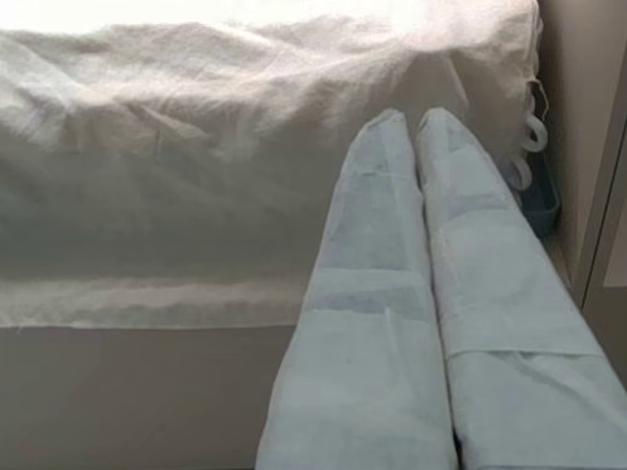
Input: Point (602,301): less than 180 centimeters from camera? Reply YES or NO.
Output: YES.
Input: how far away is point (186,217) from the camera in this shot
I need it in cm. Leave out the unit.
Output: 87.9
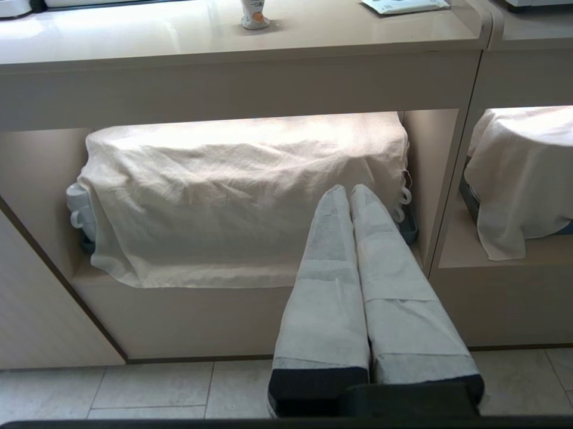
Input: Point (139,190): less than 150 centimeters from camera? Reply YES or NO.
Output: YES.
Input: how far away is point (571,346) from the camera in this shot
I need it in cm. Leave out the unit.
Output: 106.1
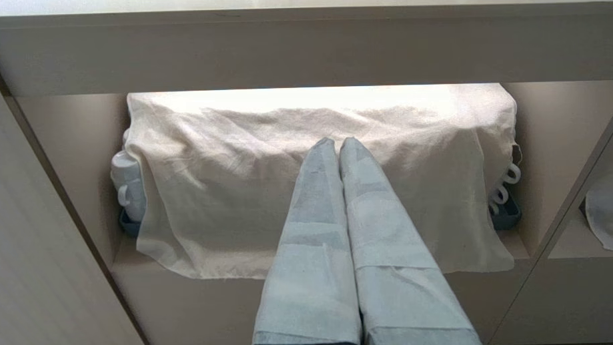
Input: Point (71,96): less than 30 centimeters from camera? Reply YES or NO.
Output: NO.
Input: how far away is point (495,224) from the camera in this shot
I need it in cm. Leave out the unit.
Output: 86.3
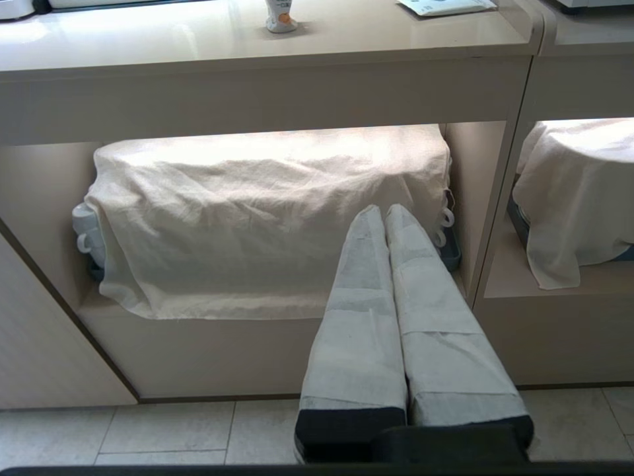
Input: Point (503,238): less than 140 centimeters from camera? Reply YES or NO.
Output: YES.
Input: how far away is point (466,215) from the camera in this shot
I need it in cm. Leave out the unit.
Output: 80.0
